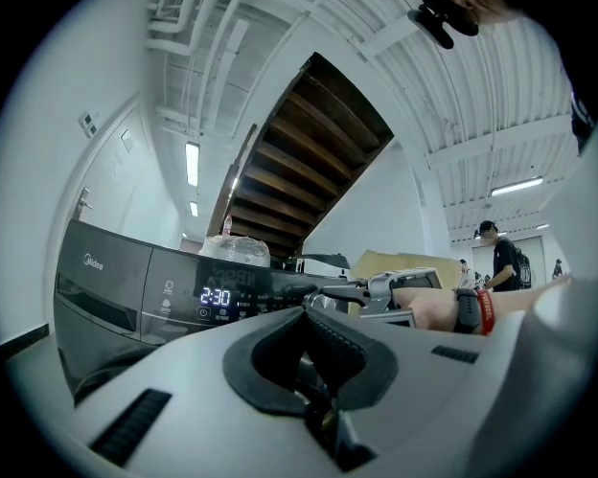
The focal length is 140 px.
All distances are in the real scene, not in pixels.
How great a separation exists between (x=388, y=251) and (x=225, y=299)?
4.877 feet

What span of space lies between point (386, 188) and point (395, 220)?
410 mm

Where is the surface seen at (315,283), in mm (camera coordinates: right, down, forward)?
(32, 85, 271)

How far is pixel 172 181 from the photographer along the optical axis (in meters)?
2.411

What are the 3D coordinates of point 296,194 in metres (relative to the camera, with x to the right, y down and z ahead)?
(-0.030, -0.542, 1.725)

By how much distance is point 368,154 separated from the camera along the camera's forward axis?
1.534 metres

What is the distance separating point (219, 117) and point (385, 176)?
205.3 centimetres

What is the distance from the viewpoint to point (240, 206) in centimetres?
174.9

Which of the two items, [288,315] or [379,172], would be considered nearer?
[288,315]

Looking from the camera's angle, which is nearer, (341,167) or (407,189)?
(407,189)

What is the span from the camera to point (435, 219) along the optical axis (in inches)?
62.83

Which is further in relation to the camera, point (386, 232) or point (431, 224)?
point (431, 224)

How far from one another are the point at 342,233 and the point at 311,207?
558 millimetres

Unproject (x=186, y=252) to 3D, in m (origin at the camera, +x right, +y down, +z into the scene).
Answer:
(-0.156, 0.019, 0.171)

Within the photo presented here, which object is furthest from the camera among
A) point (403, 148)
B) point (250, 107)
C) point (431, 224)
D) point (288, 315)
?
point (431, 224)

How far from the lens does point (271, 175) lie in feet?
5.038

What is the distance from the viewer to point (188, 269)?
167 mm

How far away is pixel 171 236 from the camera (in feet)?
10.234

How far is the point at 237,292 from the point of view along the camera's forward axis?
0.631ft

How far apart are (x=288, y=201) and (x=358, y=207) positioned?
897 mm

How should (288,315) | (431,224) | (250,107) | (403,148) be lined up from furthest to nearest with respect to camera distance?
1. (431,224)
2. (403,148)
3. (250,107)
4. (288,315)

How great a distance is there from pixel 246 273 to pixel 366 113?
1844 mm

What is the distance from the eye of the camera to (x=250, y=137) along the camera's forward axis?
1450 mm
